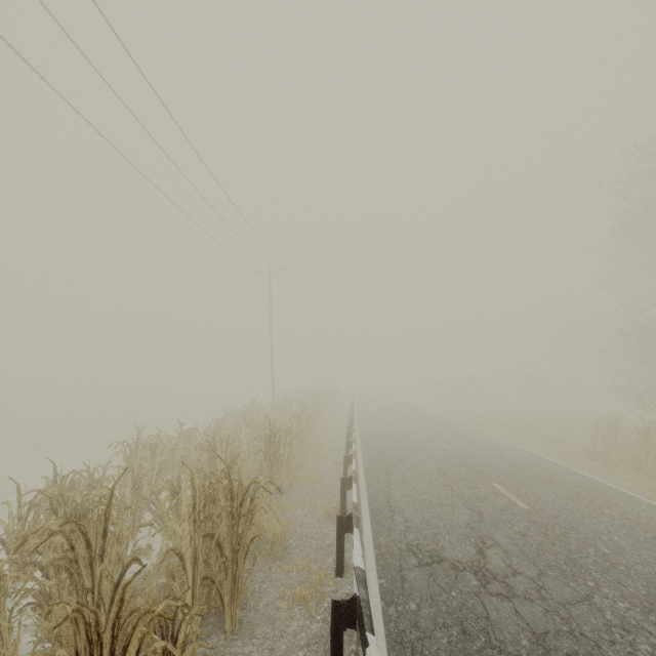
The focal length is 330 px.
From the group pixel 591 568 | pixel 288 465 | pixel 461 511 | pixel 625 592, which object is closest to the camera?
pixel 625 592

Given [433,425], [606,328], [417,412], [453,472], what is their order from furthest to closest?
[606,328] → [417,412] → [433,425] → [453,472]

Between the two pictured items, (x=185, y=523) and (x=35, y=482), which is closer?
(x=185, y=523)

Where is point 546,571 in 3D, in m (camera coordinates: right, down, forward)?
(3.36, 3.73, 5.03)

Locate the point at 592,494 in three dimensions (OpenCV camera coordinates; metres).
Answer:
(6.91, 4.34, 8.55)

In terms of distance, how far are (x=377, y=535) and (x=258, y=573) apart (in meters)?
2.29

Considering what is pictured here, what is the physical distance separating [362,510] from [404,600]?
3.02 metres

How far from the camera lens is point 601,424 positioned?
13.6 m

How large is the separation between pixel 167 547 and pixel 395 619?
4.39 meters

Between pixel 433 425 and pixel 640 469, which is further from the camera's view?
pixel 433 425

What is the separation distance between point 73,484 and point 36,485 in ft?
20.0

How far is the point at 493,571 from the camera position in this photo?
504 centimetres

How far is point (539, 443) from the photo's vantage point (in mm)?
16344

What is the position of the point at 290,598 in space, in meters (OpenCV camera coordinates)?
(-0.52, 3.79, 4.60)

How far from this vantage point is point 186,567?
400 cm

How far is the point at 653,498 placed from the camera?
8.70 metres

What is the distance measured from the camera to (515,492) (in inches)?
332

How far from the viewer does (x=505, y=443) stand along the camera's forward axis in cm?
1523

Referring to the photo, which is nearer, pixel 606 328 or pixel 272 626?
pixel 272 626

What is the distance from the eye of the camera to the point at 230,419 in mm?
16500

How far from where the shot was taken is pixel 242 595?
421cm

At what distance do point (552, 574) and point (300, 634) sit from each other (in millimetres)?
3838
